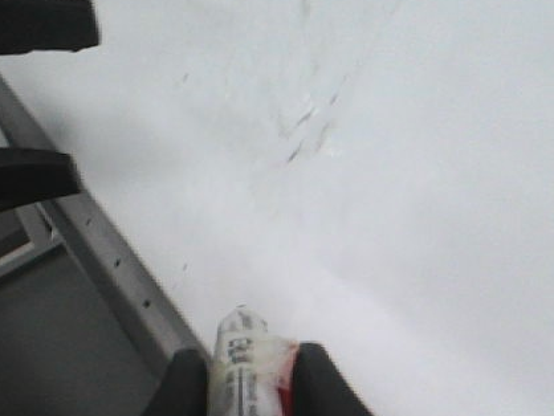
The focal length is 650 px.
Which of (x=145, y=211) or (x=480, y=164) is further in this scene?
(x=145, y=211)

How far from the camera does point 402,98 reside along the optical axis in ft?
0.849

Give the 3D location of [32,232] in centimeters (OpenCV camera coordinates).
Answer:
(-49.2, 4.9, 129.0)

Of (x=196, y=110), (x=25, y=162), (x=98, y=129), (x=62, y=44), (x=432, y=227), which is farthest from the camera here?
(x=98, y=129)

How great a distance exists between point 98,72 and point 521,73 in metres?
0.227

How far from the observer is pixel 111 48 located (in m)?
0.358

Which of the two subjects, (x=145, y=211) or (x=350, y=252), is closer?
(x=350, y=252)

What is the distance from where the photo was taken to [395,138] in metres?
0.259

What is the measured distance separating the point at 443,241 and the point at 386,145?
4.5cm

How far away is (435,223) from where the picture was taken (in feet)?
0.807

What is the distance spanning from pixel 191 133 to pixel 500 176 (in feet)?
0.490

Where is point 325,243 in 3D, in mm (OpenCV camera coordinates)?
(20, 15, 270)

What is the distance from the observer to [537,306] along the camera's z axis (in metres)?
0.223

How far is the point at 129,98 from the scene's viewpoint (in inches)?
13.62

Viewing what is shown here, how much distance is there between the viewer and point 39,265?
1358 mm

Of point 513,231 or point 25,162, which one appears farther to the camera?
point 513,231

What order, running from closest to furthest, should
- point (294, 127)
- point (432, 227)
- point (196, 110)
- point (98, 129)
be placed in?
point (432, 227), point (294, 127), point (196, 110), point (98, 129)

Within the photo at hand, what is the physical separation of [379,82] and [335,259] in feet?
0.241

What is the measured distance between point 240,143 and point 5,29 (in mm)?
115

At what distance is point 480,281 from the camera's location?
0.769 ft

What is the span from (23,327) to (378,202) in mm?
1177

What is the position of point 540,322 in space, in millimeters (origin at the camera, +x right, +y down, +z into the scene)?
(88, 39, 222)

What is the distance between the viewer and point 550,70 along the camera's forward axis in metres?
0.230
